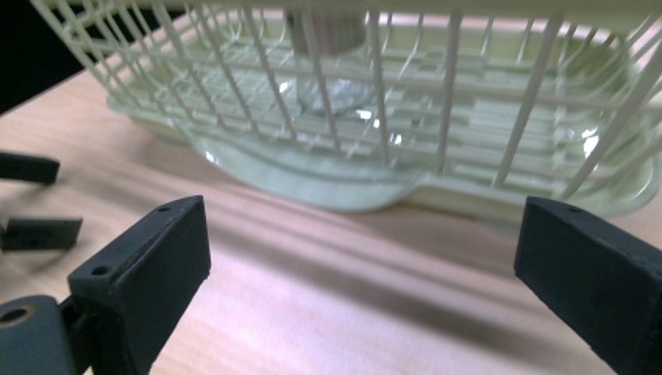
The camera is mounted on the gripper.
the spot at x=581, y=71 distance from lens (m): 0.277
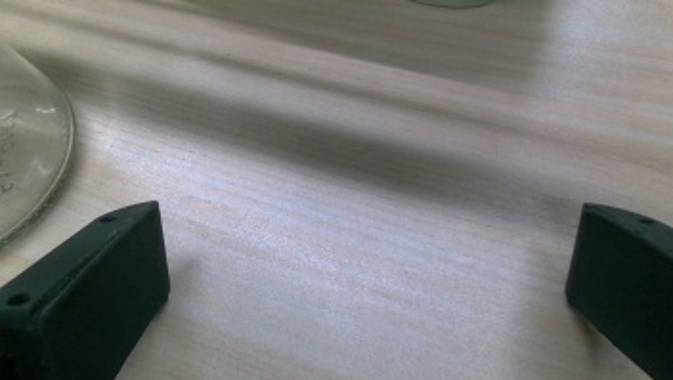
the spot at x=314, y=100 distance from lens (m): 0.126
